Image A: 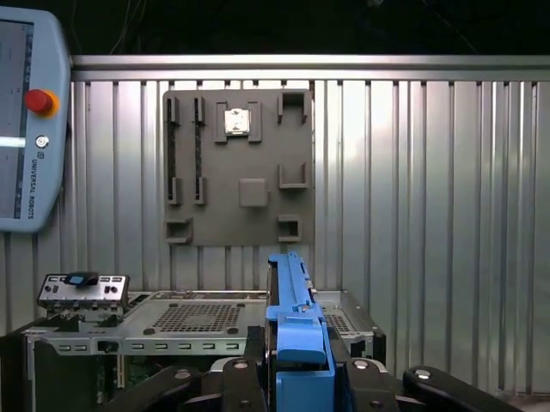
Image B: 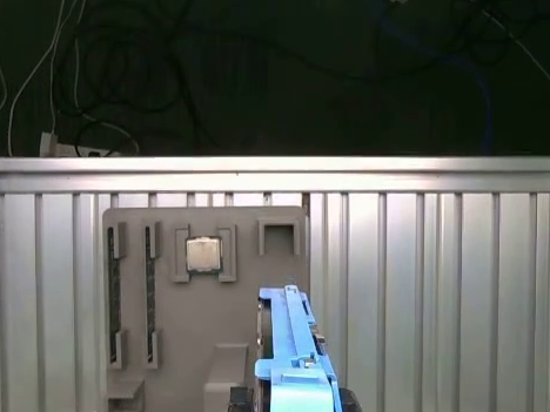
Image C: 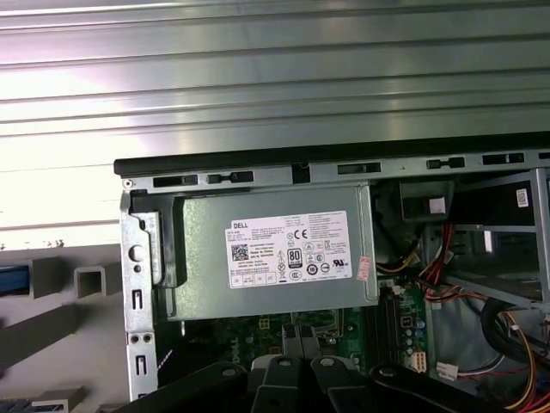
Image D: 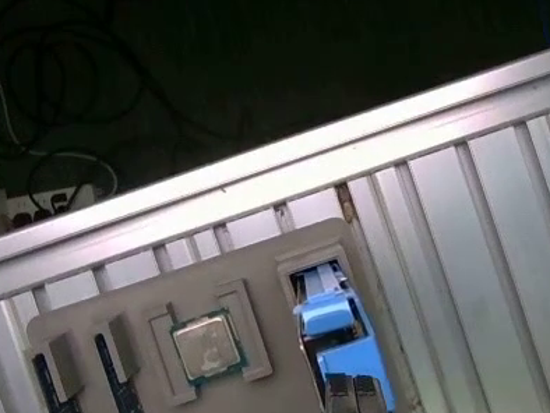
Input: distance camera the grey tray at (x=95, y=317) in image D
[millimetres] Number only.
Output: 346
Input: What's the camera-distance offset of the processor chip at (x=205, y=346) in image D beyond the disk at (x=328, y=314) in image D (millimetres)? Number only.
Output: 135
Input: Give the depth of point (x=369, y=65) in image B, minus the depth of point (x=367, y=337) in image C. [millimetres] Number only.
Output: 993
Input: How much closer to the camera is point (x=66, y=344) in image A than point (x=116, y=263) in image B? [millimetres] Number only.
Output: 152
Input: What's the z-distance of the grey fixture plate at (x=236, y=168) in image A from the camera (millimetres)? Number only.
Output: 475
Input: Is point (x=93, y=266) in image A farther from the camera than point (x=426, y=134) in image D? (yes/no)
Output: yes
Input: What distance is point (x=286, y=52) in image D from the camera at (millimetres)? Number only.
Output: 1163
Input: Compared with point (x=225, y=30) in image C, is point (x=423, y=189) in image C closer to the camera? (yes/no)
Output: yes
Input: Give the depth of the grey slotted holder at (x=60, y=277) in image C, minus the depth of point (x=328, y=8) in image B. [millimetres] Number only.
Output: -980
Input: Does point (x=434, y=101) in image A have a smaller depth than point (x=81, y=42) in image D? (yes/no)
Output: yes
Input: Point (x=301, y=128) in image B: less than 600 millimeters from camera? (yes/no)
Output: no
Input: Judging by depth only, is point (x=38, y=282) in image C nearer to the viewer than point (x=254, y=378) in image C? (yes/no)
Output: no
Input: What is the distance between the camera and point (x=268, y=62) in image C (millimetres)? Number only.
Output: 383
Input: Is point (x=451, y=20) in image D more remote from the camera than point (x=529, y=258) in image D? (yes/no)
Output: yes
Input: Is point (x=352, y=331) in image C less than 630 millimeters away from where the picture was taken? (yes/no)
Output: yes
